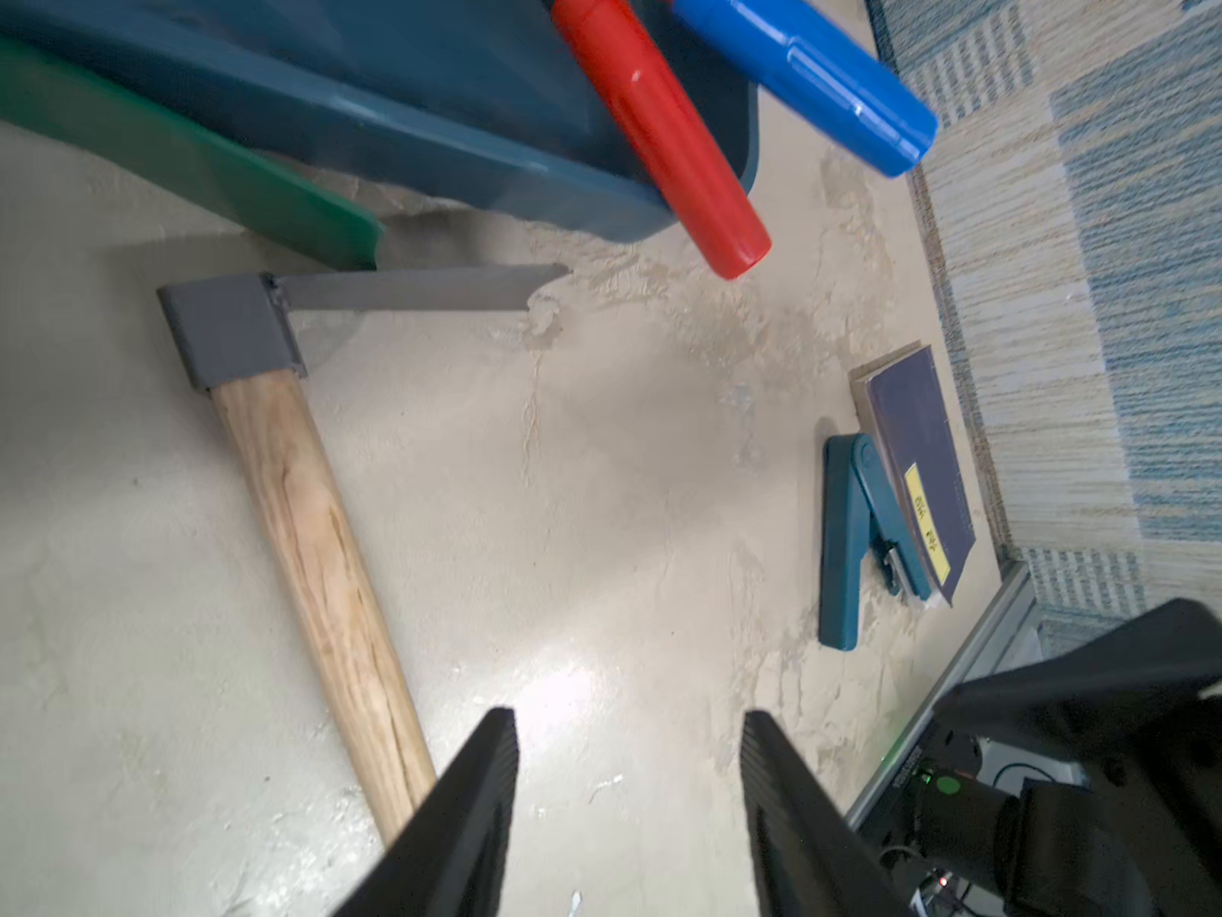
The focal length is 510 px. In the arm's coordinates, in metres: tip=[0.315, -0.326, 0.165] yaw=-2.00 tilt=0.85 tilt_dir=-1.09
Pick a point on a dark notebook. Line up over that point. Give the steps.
Dark notebook: at (919, 470)
Where the gripper would land: (432, 625)
Gap right in the image ≈ 0.387 m
Gap up in the image ≈ 0.088 m
Image right, in the arm's axes = (cos(yaw), sin(yaw)) = (cos(-2.00), sin(-2.00)) = (-0.416, -0.909)
Image up, in the arm's axes = (-sin(yaw), cos(yaw)) = (0.909, -0.416)
Move = gap right × image right + gap up × image up = 0.387 × (-0.416, -0.909) + 0.088 × (0.909, -0.416) = (-0.081, -0.388) m
Target = tip + move = (0.315, -0.326) + (-0.081, -0.388) = (0.234, -0.714) m
Length of the move = √((-0.081)² + (-0.388)²) = 0.396 m
Already lined up (within 0.02 m)? 0.396 ≥ 0.02, so no
